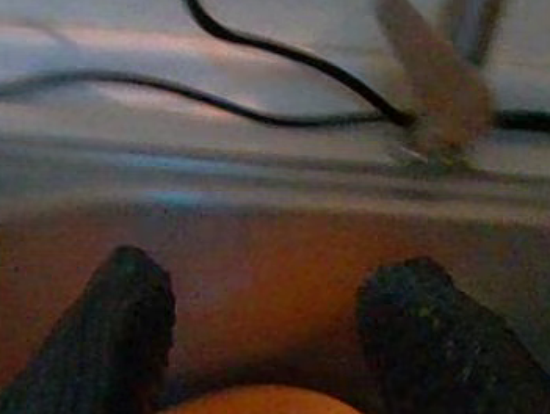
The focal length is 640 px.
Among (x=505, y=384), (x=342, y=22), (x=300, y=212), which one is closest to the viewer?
(x=505, y=384)

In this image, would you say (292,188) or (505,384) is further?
(292,188)

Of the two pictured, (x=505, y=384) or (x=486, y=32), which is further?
(x=486, y=32)

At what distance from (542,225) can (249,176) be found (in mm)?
137

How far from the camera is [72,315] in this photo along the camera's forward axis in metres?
0.08

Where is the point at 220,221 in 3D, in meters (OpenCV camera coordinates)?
(-0.026, 0.007, 0.287)

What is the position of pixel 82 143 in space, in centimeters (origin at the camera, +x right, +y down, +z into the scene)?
(-9.7, -3.1, 30.8)

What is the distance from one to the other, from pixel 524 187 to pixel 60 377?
289 millimetres

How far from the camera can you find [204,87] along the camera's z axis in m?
0.35

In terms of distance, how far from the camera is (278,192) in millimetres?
295

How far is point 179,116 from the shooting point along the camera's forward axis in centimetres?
34.7

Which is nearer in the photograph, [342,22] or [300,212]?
[300,212]

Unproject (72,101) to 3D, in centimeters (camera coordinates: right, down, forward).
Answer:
(-11.5, -5.9, 34.9)

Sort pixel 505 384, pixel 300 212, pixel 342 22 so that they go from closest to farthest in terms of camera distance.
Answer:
pixel 505 384, pixel 300 212, pixel 342 22

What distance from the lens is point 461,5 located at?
0.33 metres

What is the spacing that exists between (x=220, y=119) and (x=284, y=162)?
0.186 feet

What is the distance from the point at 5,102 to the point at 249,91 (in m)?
0.14

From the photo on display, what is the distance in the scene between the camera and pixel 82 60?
34.8cm

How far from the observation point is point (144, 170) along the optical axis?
29.5cm

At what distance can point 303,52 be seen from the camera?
343 millimetres

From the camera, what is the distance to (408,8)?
334mm

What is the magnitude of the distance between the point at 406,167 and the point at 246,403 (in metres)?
0.14
